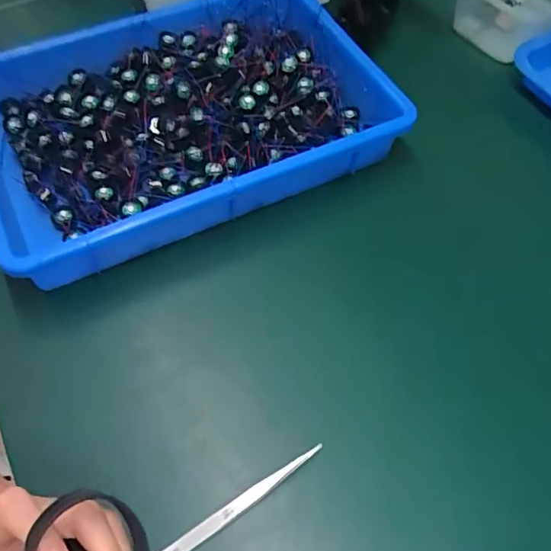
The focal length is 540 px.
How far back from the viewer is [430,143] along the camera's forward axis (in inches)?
23.57

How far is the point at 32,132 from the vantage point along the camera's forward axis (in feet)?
1.61

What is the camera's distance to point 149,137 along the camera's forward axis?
1.610 ft

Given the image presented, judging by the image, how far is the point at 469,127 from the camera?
0.60 m

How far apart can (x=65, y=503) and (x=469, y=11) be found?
0.64m

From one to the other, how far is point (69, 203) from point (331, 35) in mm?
300

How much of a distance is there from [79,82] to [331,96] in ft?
0.82

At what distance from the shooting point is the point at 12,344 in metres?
0.41

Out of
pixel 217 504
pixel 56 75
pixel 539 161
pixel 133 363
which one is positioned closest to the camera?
pixel 217 504

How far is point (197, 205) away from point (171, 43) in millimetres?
210

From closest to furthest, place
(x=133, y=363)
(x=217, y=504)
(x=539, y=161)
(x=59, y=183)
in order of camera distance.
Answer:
(x=217, y=504) → (x=133, y=363) → (x=59, y=183) → (x=539, y=161)

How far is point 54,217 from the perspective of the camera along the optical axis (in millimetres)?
465

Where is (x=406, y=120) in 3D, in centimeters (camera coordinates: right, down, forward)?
(11.5, -13.6, 47.8)

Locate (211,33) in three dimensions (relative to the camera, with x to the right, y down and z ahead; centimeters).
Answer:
(-6.5, -24.4, 54.0)

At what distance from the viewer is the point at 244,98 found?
1.653 ft

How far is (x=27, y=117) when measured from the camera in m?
0.50

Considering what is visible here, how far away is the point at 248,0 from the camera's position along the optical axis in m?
0.55

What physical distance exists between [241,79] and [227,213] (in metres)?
0.15

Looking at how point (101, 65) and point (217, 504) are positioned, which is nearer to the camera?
point (217, 504)

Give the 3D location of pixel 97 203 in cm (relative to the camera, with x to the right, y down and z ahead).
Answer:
(-15.3, -6.2, 45.5)

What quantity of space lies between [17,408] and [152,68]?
0.33 m

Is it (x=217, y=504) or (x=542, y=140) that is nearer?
(x=217, y=504)
